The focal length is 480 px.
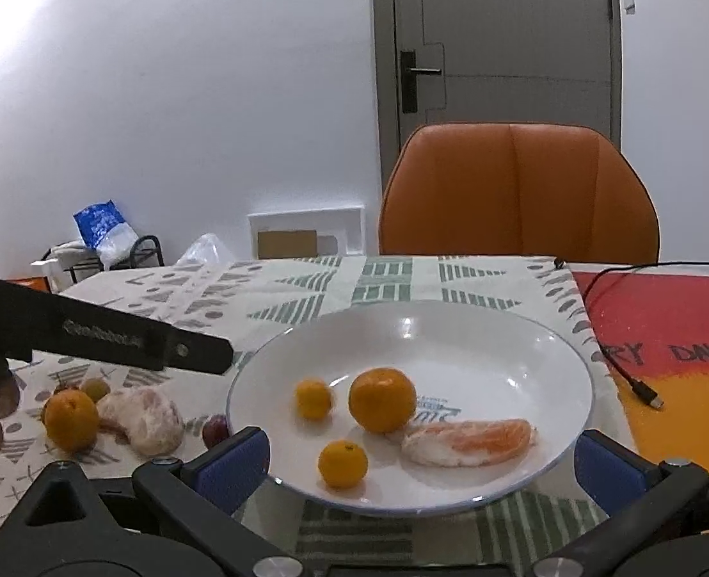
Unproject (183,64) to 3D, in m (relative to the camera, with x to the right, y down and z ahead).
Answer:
(-0.728, -0.922, 1.738)

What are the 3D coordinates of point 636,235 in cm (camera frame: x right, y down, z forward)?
(46.7, -9.6, 69.8)

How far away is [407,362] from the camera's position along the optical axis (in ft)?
1.105

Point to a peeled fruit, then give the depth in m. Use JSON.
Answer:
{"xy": [146, 415], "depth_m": 0.294}

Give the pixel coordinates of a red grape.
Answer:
(215, 430)

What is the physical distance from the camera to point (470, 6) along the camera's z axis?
1471 millimetres

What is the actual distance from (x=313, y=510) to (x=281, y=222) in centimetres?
169.6

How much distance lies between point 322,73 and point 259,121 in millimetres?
311

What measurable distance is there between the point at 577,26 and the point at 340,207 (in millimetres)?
1132

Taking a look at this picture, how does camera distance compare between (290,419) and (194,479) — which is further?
(290,419)

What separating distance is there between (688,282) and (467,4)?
144.1 centimetres

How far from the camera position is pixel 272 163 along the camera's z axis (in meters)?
1.825

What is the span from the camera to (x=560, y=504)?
204 mm

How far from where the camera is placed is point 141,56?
175.0cm

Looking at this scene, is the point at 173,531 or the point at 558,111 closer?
the point at 173,531

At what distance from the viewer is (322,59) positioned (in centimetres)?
164.8

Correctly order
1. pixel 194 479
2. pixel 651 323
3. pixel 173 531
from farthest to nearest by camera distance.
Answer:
pixel 651 323
pixel 194 479
pixel 173 531

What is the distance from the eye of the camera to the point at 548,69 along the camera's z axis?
1496 millimetres

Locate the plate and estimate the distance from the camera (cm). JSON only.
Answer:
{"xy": [571, 381], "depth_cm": 25.0}

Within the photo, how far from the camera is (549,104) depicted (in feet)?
5.046
